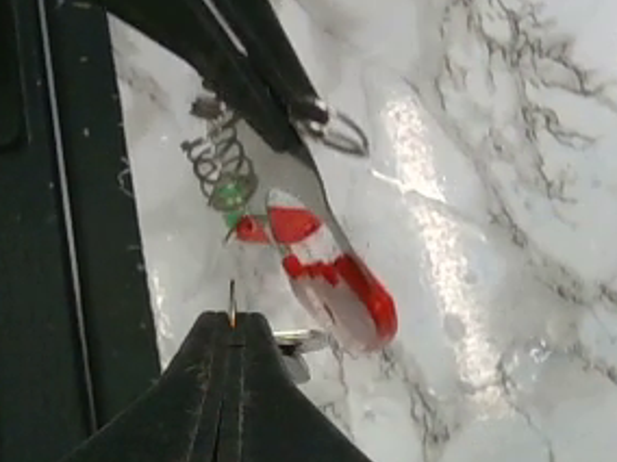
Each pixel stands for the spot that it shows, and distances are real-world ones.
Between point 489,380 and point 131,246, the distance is 0.177 metres.
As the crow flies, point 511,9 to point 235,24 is 0.303 metres.
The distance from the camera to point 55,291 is 0.405 metres.
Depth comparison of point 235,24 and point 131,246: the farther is point 131,246.
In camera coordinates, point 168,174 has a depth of 0.417 metres.
